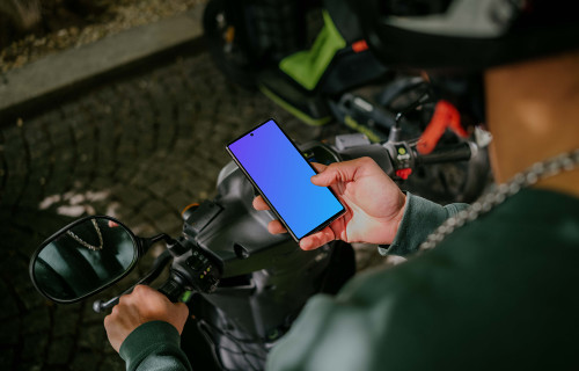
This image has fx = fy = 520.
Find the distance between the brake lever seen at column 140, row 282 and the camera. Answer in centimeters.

63.7 cm

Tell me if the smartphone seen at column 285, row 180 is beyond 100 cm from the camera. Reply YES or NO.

NO

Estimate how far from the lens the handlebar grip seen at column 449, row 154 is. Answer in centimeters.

78.7 cm

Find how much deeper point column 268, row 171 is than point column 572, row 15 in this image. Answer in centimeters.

29.6 cm

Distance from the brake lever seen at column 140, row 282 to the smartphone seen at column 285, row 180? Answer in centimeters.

22.2 cm

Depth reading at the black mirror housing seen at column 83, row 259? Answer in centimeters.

64.7 cm

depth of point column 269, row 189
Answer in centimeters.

68.0 cm

